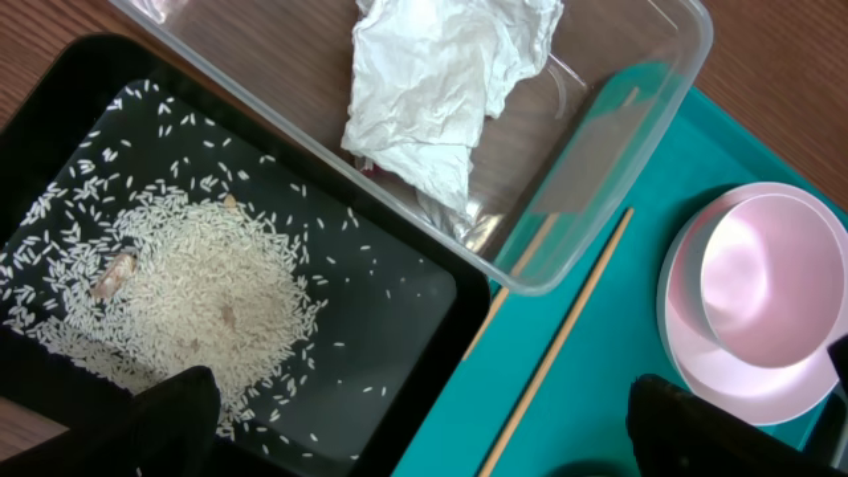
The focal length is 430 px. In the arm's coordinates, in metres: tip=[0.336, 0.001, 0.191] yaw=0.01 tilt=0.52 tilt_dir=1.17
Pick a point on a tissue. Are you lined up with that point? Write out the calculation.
Tissue: at (445, 52)
Spot straight below the gripper: (361, 294)
Offset right in the picture ~ 0.043 m
Offset up in the picture ~ 0.146 m
Picture right, in the arm's axes = (cos(yaw), sin(yaw)) = (cos(0.01), sin(0.01)) = (1.000, 0.010)
Picture up, in the arm's axes = (-sin(yaw), cos(yaw)) = (-0.010, 1.000)
Move = offset right * picture right + offset up * picture up = 0.043 * (1.000, 0.010) + 0.146 * (-0.010, 1.000) = (0.042, 0.146) m
Target = tip + move = (0.336, 0.001) + (0.042, 0.146) = (0.378, 0.147) m
Distance to move = sqrt(0.042**2 + 0.146**2) = 0.152 m
Lined up (within 0.02 m)? 0.152 >= 0.02, so no
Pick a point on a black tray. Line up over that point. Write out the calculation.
Black tray: at (104, 64)
Spot straight below the gripper: (361, 294)
Offset right in the picture ~ -0.146 m
Offset up in the picture ~ 0.133 m
Picture right, in the arm's axes = (cos(yaw), sin(yaw)) = (cos(0.01), sin(0.01)) = (1.000, 0.010)
Picture up, in the arm's axes = (-sin(yaw), cos(yaw)) = (-0.010, 1.000)
Move = offset right * picture right + offset up * picture up = -0.146 * (1.000, 0.010) + 0.133 * (-0.010, 1.000) = (-0.147, 0.132) m
Target = tip + move = (0.336, 0.001) + (-0.147, 0.132) = (0.189, 0.133) m
Distance to move = sqrt((-0.147)**2 + 0.132**2) = 0.198 m
Lined up already (within 0.02 m)? 0.198 >= 0.02, so no
